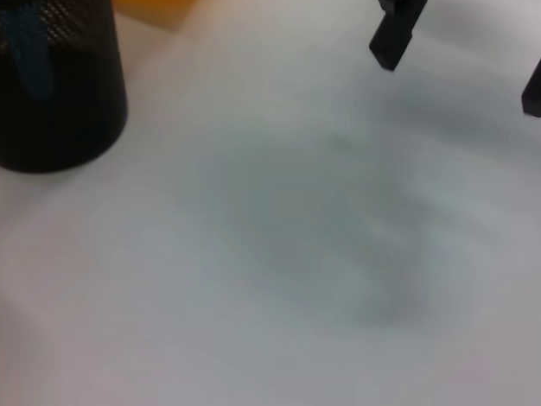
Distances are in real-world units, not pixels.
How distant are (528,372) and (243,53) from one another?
9.17 inches

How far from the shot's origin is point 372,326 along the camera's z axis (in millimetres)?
247

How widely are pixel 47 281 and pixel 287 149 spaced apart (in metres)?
0.140

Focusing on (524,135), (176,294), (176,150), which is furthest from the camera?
(524,135)

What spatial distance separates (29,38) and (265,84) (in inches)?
5.79

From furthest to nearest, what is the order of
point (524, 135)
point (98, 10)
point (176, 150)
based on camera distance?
1. point (524, 135)
2. point (176, 150)
3. point (98, 10)

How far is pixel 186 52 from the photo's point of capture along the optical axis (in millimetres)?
321

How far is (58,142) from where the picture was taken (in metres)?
0.247

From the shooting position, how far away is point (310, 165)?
0.290m

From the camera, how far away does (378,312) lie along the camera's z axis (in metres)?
0.251

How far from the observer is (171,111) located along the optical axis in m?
0.296

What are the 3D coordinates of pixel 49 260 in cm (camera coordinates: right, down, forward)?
(-10.2, 2.7, 24.3)

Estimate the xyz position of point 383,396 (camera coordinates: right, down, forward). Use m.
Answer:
(0.049, 0.084, 0.231)

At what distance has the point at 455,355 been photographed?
245 millimetres

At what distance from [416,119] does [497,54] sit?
8.9 centimetres

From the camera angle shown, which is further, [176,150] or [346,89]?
[346,89]

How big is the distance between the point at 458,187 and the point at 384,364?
0.113 metres

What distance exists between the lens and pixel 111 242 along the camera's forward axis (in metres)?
0.251

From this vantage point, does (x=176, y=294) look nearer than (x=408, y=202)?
Yes

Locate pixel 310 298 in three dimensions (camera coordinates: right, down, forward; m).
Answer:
(0.019, 0.045, 0.250)

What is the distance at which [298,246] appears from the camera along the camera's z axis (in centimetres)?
26.4

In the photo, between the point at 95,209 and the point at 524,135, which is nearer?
the point at 95,209

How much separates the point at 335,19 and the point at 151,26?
0.395 ft
